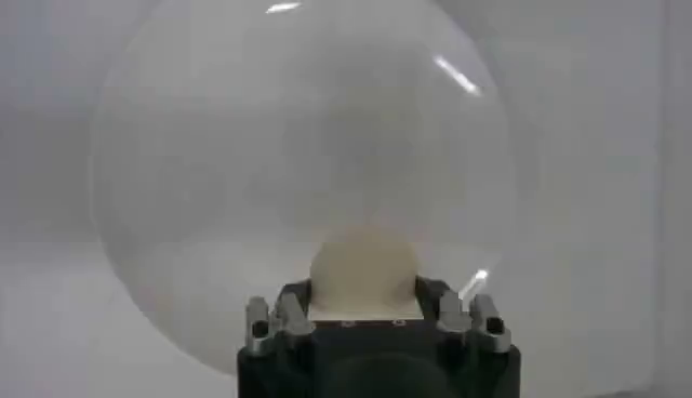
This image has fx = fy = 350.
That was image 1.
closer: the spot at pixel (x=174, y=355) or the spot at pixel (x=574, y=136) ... the spot at pixel (x=174, y=355)
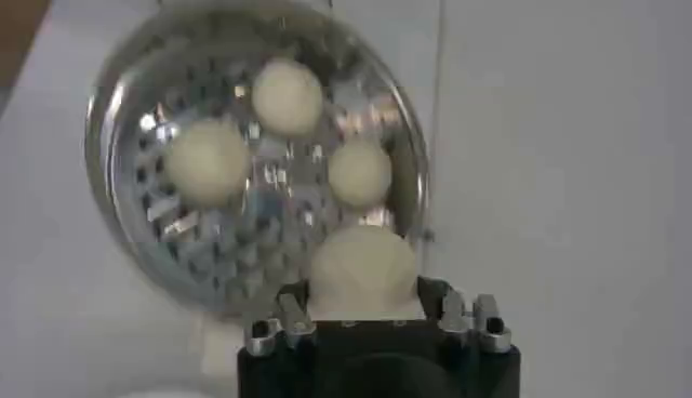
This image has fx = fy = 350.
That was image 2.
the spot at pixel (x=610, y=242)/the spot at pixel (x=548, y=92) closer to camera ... the spot at pixel (x=610, y=242)
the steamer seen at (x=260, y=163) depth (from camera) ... 363 mm
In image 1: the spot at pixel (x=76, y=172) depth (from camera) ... 241 mm
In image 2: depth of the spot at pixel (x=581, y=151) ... 410 mm
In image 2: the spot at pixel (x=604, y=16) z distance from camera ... 420 mm
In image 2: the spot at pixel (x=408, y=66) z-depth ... 678 mm
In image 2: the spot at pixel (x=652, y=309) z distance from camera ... 313 mm
